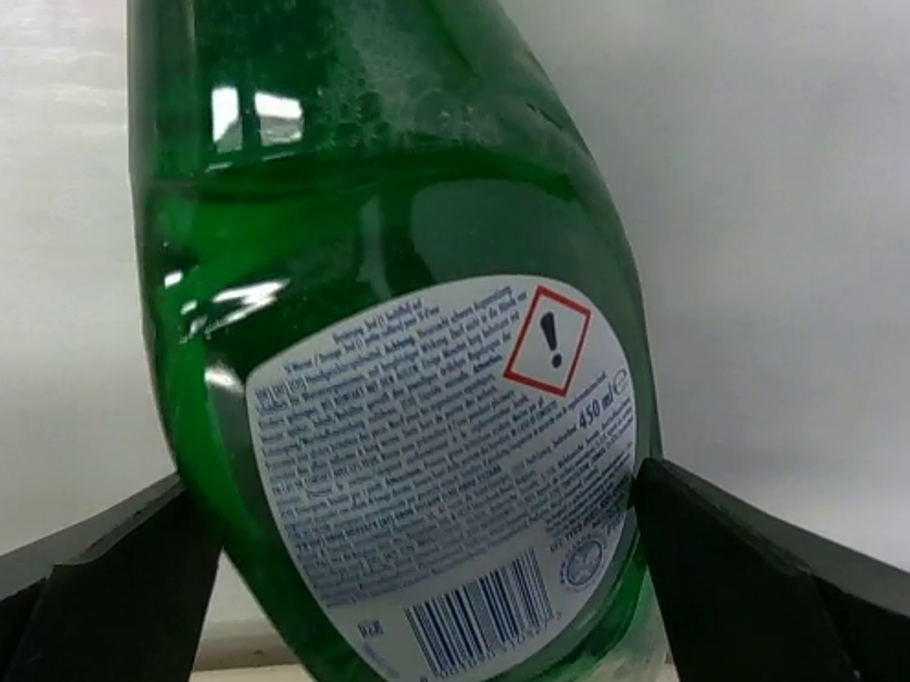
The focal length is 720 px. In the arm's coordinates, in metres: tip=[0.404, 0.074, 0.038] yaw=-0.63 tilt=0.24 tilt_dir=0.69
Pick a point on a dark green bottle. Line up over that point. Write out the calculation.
Dark green bottle: pixel (399, 351)
Going straight down, the gripper lands at: (428, 471)
Gap right in the image ≈ -0.004 m
Gap up in the image ≈ 0.050 m
Image right, in the arm's axes = (cos(yaw), sin(yaw)) = (cos(-0.63), sin(-0.63)) = (0.808, -0.589)
Image up, in the arm's axes = (-sin(yaw), cos(yaw)) = (0.589, 0.808)
Move = gap right × image right + gap up × image up = -0.004 × (0.808, -0.589) + 0.050 × (0.589, 0.808) = (0.026, 0.043) m
New position = tip + move = (0.404, 0.074) + (0.026, 0.043) = (0.430, 0.117) m
Distance to move = √(0.026² + 0.043²) = 0.050 m
Lined up before moving (within 0.02 m)? 0.050 ≥ 0.02, so no
